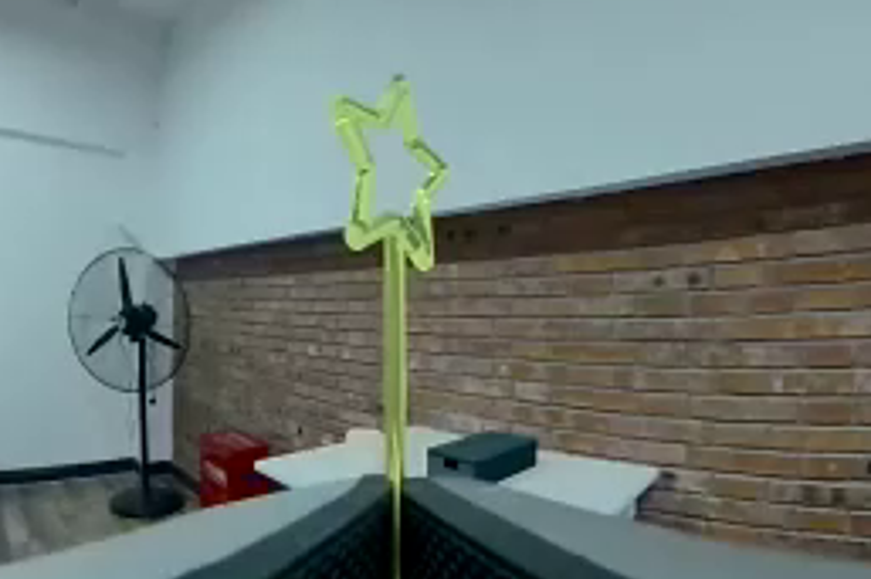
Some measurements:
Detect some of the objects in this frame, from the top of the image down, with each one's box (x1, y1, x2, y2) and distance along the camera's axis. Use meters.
- black pedestal fan: [68, 247, 190, 521], 2.576 m
- white table: [254, 427, 657, 518], 1.011 m
- red box: [200, 430, 275, 508], 2.000 m
- dark gray box: [430, 433, 539, 481], 1.078 m

